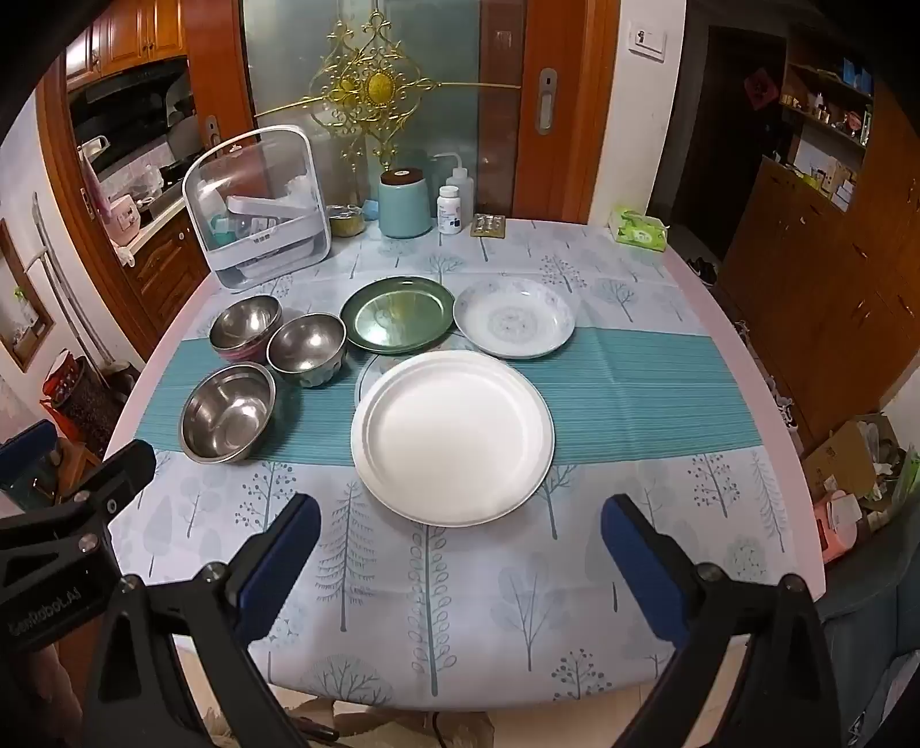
the large white plate at column 455, row 438, width The large white plate at column 455, row 438 is roughly 22.6 cm across.
what is distance between the large white plate at column 455, row 438 and the smaller steel bowl at column 308, row 348 Between the large white plate at column 455, row 438 and the smaller steel bowl at column 308, row 348, the distance is 23.1 cm.
How far does the smaller steel bowl at column 308, row 348 lie from the point of view of this shot? The estimated depth of the smaller steel bowl at column 308, row 348 from the camera is 44.0 cm.
Do you think the patterned deep plate at column 515, row 323 or the wide steel bowl at column 230, row 412 is closer to the camera? Comparing the patterned deep plate at column 515, row 323 and the wide steel bowl at column 230, row 412, the smaller distance from the camera belongs to the wide steel bowl.
How far does the camera sit from the green plate at column 397, row 314? In this image, the depth of the green plate at column 397, row 314 is roughly 51.6 cm.
How far does the camera sit from the round table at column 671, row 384? The round table lies at roughly 45.0 cm from the camera.
